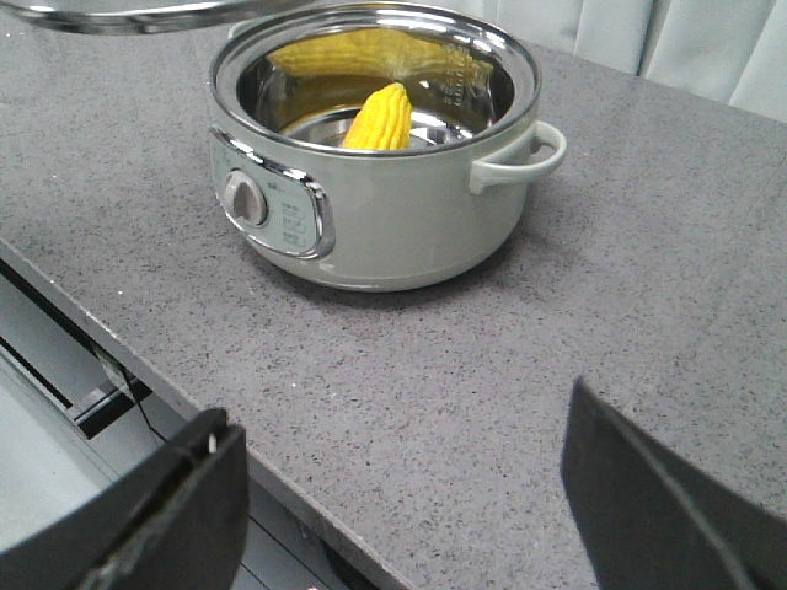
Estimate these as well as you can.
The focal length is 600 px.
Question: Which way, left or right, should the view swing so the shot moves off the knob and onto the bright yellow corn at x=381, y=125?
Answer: Right.

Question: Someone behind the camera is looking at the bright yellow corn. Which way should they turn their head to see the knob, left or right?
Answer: Left.

